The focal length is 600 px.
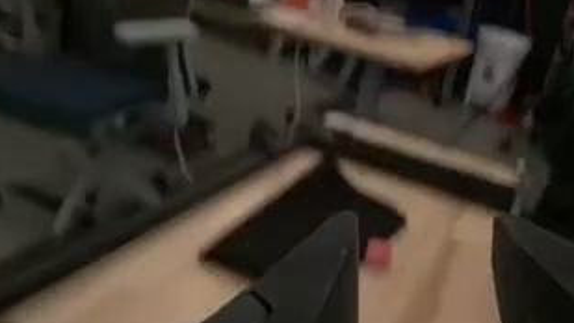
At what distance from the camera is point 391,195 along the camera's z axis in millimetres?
770

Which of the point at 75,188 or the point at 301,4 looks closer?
the point at 75,188

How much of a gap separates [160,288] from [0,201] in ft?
6.888

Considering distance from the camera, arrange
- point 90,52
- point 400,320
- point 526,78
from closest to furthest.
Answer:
1. point 400,320
2. point 90,52
3. point 526,78

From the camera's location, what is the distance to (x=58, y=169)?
2.491m

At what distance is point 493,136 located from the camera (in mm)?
3568

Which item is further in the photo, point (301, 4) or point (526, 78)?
point (526, 78)

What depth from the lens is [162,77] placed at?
86.34 inches

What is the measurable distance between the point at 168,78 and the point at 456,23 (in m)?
2.646

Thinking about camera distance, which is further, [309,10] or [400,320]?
[309,10]

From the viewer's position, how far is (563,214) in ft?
2.424

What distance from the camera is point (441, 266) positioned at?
2.032 feet

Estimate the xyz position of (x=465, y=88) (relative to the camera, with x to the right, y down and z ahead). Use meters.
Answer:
(1.293, -0.531, 4.217)

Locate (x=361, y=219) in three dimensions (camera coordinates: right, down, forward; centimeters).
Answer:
(8.3, 6.4, 65.9)

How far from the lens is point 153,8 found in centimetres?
223.4

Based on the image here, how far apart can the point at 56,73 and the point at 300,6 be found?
3.134ft

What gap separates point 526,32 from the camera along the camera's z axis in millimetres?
4335

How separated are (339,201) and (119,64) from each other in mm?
1794

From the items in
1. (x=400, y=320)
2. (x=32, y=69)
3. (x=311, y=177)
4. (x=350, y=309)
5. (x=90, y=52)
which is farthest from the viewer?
(x=90, y=52)

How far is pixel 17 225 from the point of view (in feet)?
7.377

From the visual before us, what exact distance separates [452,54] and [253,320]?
2.287 m

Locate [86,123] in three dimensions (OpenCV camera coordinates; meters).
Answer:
(-0.589, -0.116, 1.890)

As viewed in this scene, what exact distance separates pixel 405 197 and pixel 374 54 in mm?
1358
